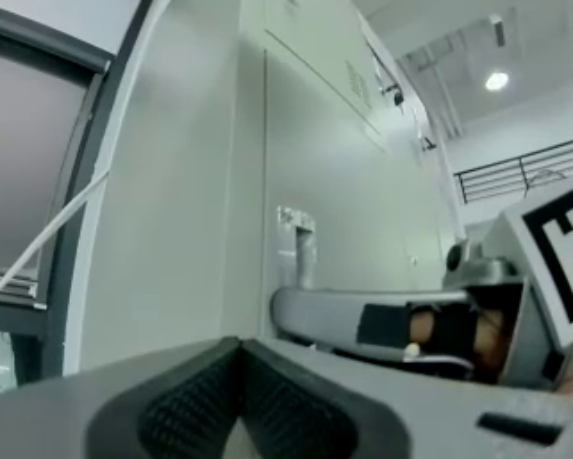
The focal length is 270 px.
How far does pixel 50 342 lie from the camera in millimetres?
503

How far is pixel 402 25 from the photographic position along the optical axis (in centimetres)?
134.4

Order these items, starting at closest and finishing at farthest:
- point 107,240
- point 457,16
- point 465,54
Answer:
point 107,240
point 457,16
point 465,54

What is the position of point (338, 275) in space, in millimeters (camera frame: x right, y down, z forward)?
(44, 39, 229)

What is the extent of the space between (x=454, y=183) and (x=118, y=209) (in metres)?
6.550

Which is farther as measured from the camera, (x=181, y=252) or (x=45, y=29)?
(x=45, y=29)

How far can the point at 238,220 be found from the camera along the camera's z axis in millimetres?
155

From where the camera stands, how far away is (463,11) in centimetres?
116.0

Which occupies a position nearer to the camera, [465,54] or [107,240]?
[107,240]

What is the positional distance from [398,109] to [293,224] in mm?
522

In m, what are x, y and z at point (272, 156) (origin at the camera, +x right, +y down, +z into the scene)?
(-0.010, -0.053, 0.188)

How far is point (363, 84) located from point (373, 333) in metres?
0.407

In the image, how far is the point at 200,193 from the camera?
171 millimetres

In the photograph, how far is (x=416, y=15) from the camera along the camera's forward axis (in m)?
1.278

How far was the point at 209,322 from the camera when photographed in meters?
0.141

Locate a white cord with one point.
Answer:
(15, 270)

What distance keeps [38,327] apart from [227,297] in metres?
0.713

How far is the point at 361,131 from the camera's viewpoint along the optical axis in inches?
13.45
